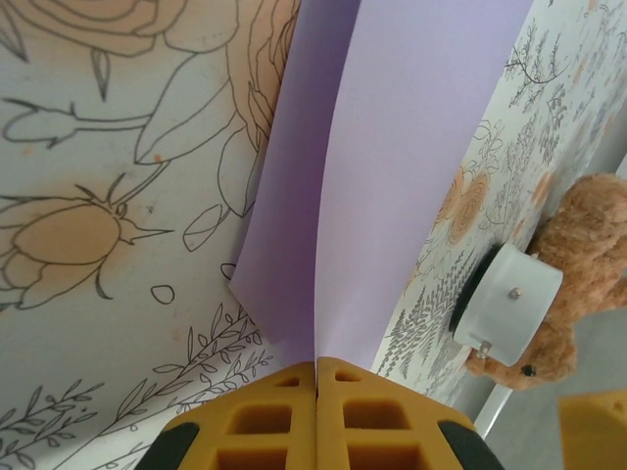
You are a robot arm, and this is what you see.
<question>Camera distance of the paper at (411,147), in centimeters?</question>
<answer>11.8 cm or so.</answer>
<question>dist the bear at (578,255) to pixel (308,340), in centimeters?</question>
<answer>~38.8 cm</answer>
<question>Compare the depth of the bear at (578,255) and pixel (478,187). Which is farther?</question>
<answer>The more distant is the bear at (578,255).</answer>
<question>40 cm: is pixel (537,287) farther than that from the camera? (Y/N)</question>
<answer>N.</answer>
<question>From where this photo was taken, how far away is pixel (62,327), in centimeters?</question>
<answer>Roughly 5.9 cm from the viewpoint.</answer>
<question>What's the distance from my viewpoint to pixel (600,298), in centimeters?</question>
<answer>Its depth is about 43.7 cm.</answer>
